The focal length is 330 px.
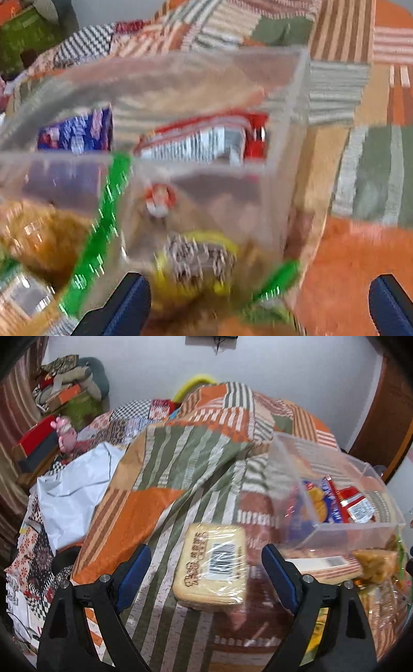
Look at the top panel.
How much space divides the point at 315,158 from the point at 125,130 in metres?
0.196

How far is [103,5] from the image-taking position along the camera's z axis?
1568 millimetres

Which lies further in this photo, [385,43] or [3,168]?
[385,43]

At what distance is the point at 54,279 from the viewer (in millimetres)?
158

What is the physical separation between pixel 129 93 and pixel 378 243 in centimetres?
30.1

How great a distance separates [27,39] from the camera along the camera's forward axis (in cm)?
138.0

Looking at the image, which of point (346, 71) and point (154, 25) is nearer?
point (346, 71)

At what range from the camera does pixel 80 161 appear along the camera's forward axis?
19.2 centimetres

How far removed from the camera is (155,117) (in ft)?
1.152

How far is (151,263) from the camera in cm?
13.1

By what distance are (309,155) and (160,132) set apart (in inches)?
4.82

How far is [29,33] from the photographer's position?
1388mm

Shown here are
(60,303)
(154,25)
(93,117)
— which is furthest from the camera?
(154,25)

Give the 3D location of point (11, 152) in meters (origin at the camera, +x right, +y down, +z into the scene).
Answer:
(-0.152, -0.015, 0.220)

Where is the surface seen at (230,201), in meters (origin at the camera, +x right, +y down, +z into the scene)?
(0.013, 0.018, 0.174)

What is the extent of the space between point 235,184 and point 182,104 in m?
0.218

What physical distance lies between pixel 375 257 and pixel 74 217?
0.179 meters

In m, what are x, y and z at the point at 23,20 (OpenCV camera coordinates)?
(-0.949, -0.752, 1.352)

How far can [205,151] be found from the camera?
0.748ft

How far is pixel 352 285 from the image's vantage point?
0.161 meters

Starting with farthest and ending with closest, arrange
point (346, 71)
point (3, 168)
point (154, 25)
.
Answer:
point (154, 25)
point (346, 71)
point (3, 168)

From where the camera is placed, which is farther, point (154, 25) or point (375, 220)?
point (154, 25)

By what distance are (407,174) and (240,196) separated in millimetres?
132
